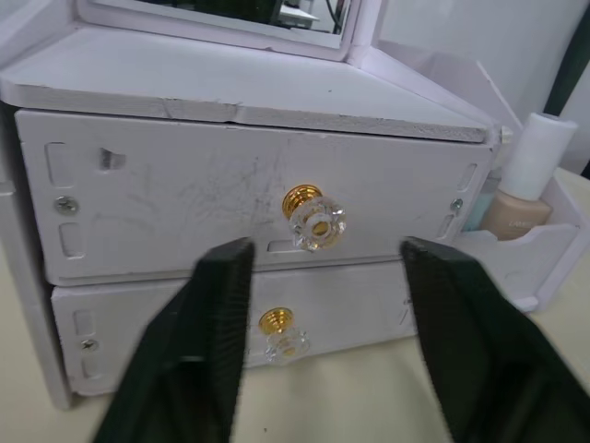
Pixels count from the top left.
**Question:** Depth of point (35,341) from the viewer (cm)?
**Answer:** 11.8 cm.

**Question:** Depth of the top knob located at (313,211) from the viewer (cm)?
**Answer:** 11.5 cm.

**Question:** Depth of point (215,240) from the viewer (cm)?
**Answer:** 12.1 cm.

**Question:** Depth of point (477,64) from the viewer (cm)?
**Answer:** 26.8 cm.

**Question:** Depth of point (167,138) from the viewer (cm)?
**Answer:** 10.0 cm.

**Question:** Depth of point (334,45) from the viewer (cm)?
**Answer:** 22.8 cm.

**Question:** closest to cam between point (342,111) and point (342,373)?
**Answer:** Point (342,111).

